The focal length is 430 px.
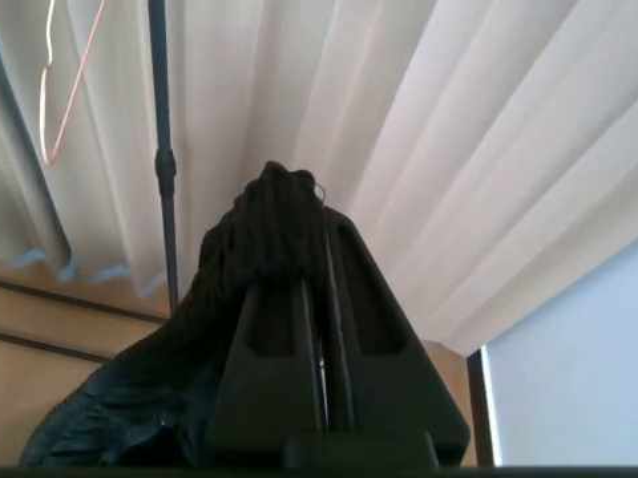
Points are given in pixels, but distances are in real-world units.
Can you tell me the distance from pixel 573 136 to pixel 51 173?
1.124 meters

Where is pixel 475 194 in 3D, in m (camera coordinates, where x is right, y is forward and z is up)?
(0.332, 0.961, 0.095)

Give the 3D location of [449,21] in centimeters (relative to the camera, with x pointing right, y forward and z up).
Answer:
(19.5, 66.7, 32.6)

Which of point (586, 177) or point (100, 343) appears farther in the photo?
point (100, 343)

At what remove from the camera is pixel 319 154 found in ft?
3.073

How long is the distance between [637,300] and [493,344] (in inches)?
21.07

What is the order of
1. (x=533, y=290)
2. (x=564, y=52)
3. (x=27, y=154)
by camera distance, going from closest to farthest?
1. (x=564, y=52)
2. (x=27, y=154)
3. (x=533, y=290)

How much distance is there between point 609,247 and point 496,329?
0.458 m

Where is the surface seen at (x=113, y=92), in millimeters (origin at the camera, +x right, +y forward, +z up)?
(-415, 838, 298)

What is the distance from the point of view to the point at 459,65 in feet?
2.375

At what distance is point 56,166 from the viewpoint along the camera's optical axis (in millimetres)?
987

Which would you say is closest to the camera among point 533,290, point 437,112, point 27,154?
point 437,112

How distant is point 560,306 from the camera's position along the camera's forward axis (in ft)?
3.931

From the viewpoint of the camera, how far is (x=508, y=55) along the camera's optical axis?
70.3 cm

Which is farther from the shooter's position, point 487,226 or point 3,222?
point 3,222

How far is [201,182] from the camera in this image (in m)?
1.006

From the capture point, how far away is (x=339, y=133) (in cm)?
89.8

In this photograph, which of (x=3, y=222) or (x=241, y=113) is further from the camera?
(x=3, y=222)

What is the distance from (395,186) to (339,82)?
27.6 cm

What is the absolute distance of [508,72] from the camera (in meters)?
0.728

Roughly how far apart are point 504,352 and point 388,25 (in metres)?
1.077

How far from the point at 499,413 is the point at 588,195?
0.734 meters

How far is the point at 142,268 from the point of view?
133.1 cm
